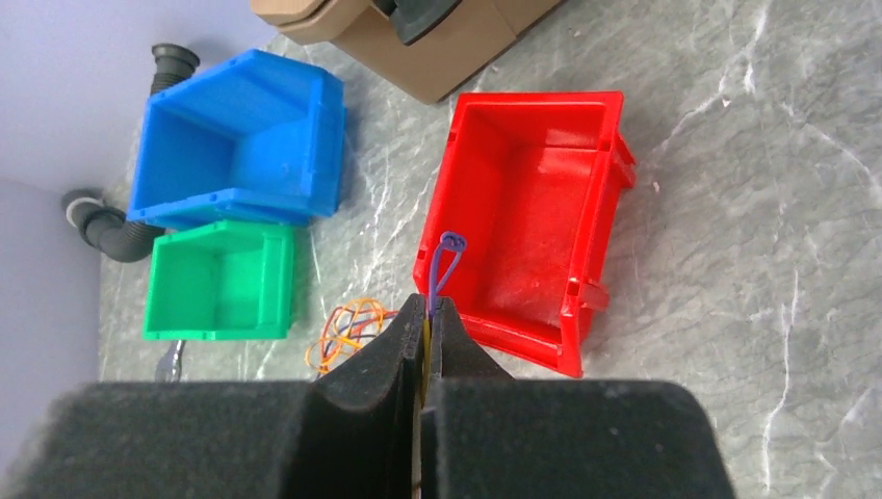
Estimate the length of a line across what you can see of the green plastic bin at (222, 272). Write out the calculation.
Actual size: about 12.1 cm
Edges: (218, 340), (220, 222)
Apparent size = sqrt((220 - 218)^2 + (340 - 222)^2) = 118 px
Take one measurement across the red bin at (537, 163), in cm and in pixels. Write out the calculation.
Actual size: about 18.2 cm
Edges: (493, 348), (561, 92)
Apparent size = sqrt((561 - 493)^2 + (348 - 92)^2) = 265 px
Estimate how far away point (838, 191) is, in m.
0.269
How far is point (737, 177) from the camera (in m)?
0.299
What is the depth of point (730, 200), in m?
0.298
